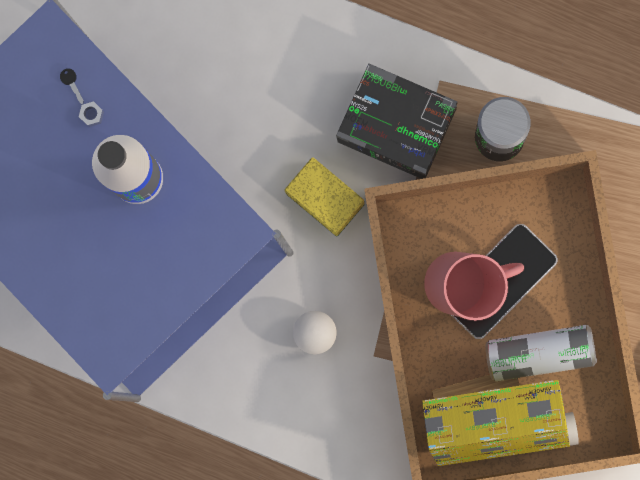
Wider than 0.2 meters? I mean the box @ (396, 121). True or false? False.
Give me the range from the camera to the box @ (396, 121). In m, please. 2.36 meters.
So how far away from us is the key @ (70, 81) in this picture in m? 2.20 meters.
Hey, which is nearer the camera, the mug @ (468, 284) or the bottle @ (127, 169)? The bottle.
